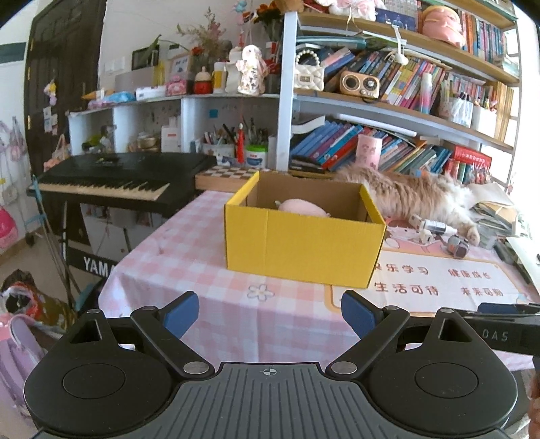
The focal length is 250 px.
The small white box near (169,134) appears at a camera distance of 95.3 centimeters.
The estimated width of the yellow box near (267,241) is 23.3 centimeters.
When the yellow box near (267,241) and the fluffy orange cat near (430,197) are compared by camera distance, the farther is the fluffy orange cat.
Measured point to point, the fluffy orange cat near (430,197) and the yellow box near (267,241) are 54.3 centimeters apart.
